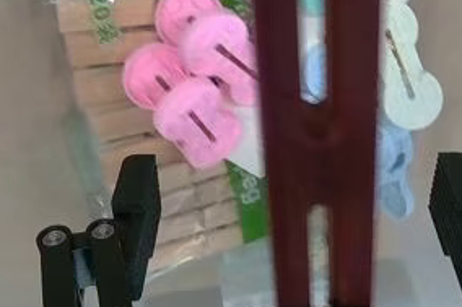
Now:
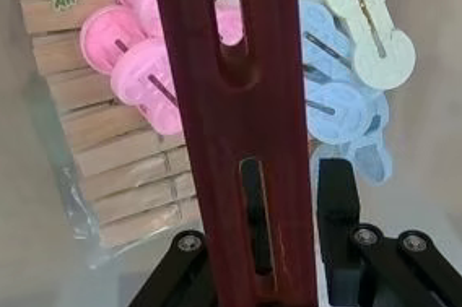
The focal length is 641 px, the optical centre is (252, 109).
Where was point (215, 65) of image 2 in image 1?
[301, 123]
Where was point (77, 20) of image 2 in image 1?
[119, 55]
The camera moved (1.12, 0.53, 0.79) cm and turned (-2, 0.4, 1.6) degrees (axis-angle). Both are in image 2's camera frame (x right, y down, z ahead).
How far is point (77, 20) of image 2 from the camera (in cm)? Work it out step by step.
In image 1: (119, 55)
Lens distortion: small
Corrected for the turn = (119, 55) rotated by (2, -0.4, -1.6) degrees = (112, 36)
Disparity in x = 112 − 77 = 35 px
Pixels from centre = 112 − 252 = -140 px
Depth = (focal length × move right − pixels from centre × move ahead) ÷ disparity = (641 × 1.12 − (-140) × 0.79) ÷ 35 = (717.92 − (-110.6)) ÷ 35 = 828.52 ÷ 35 = 23.7 cm
